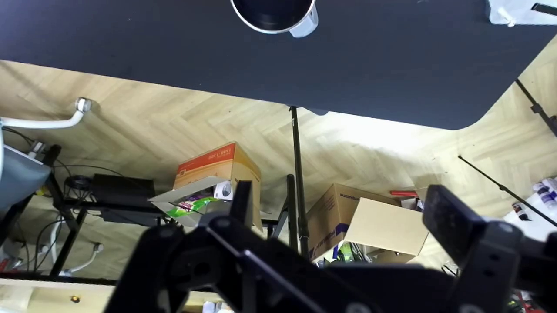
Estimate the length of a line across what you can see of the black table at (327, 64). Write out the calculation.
Real span ≈ 95.7 cm
Edge pixels: (35, 64), (528, 64)
Apparent span = 528 - 35 = 493 px
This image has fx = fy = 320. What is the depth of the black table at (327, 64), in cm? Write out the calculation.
Distance from the camera = focal length · real span / apparent span = 320 · 95.7 / 493 = 62.1 cm
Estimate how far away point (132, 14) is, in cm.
54.7
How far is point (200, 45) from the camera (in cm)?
59.1
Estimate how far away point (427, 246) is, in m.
2.675
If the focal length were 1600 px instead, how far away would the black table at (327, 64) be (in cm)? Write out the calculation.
Distance from the camera = focal length · real span / apparent span = 1600 · 95.7 / 493 = 310.6 cm
